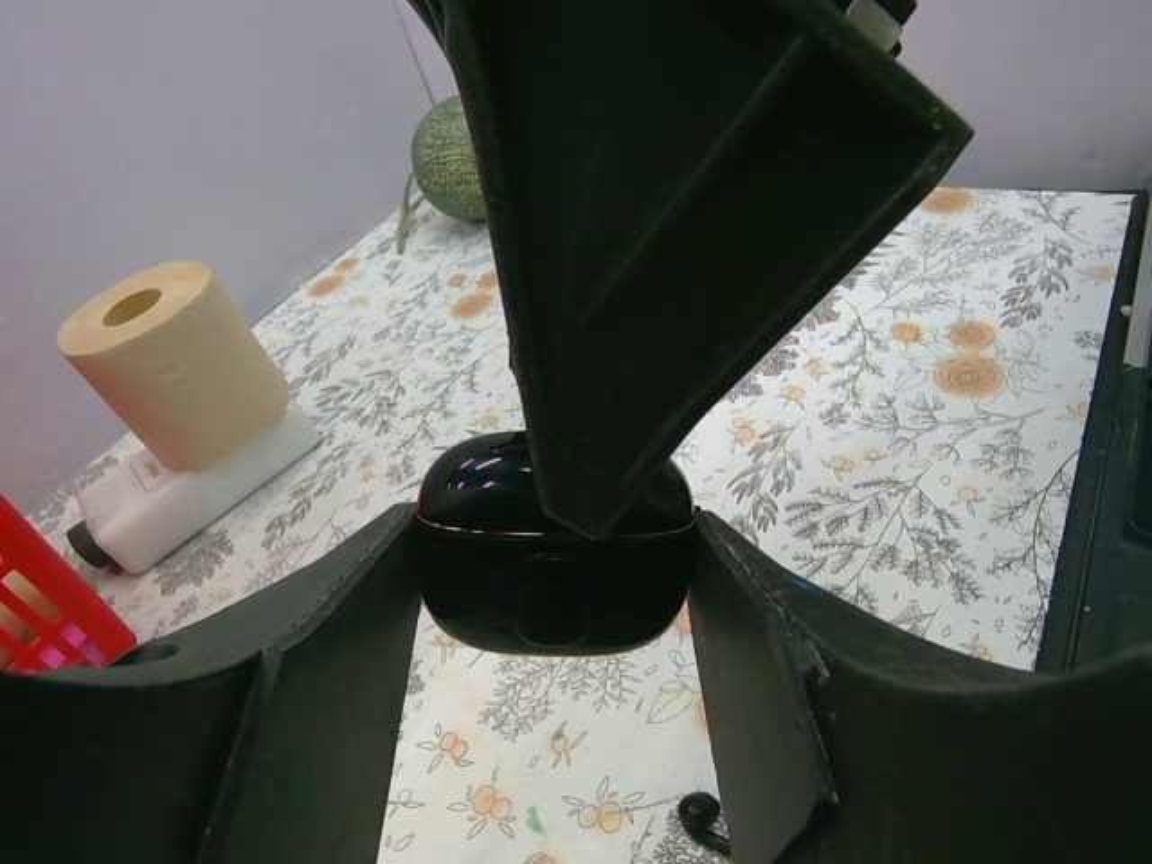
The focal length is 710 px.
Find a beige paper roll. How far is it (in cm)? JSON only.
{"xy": [166, 346], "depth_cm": 43.8}
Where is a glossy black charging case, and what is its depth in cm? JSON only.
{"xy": [513, 584], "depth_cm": 12.9}
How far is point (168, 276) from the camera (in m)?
0.479
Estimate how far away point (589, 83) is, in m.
0.090
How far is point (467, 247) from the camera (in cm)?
73.0
